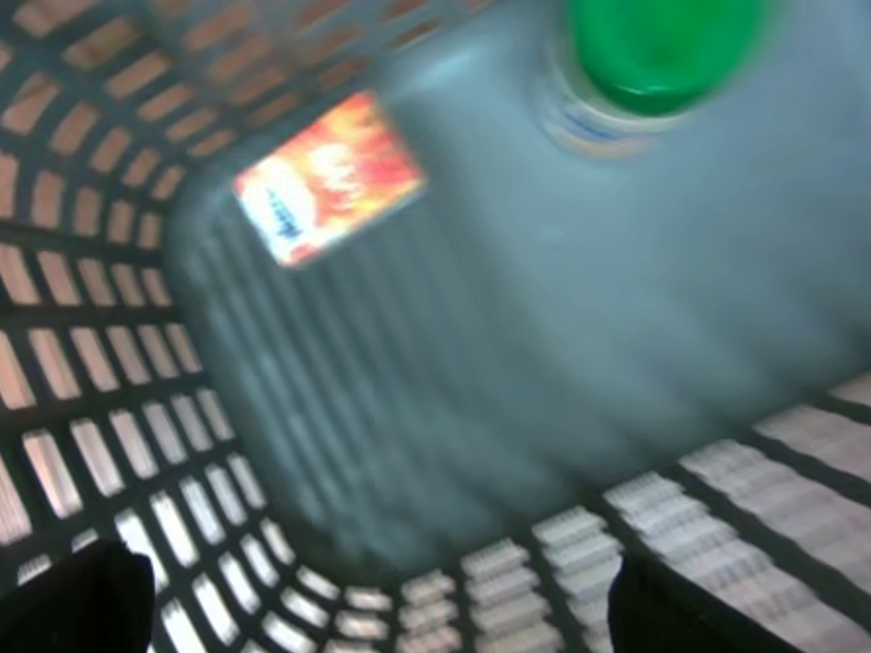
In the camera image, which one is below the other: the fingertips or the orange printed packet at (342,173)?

the fingertips

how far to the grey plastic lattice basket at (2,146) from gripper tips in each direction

left 0.125 m, then up 0.042 m, then forward 0.150 m

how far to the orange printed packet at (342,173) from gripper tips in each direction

left 0.016 m, then up 0.018 m, then forward 0.227 m

